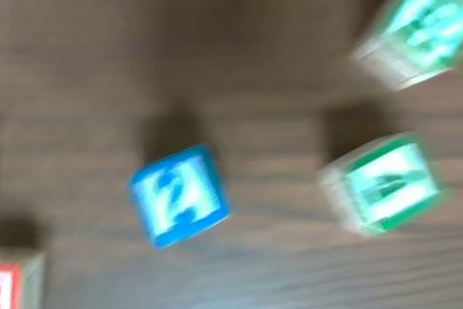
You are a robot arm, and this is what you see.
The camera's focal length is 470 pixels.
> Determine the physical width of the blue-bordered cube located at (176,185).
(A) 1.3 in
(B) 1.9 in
(A)
